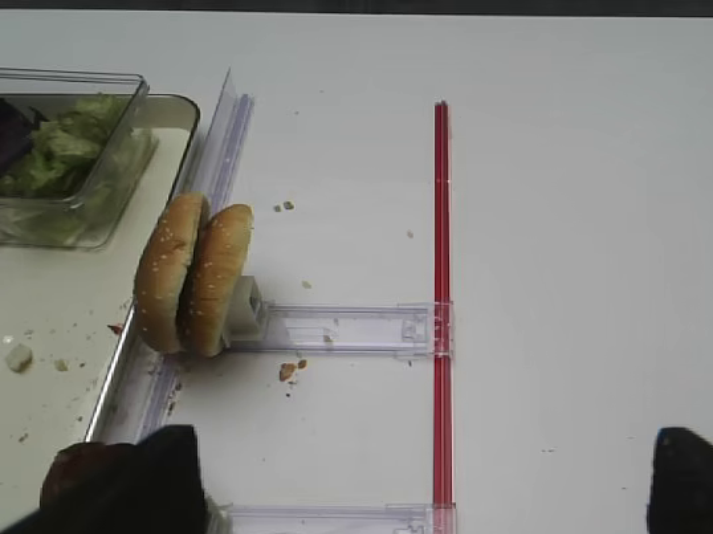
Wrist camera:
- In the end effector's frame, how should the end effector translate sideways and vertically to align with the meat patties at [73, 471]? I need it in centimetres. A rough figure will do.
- Go 15 centimetres to the left and 10 centimetres down.
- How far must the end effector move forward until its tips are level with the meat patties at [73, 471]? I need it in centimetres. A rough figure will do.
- Roughly 14 centimetres ahead of the tips.
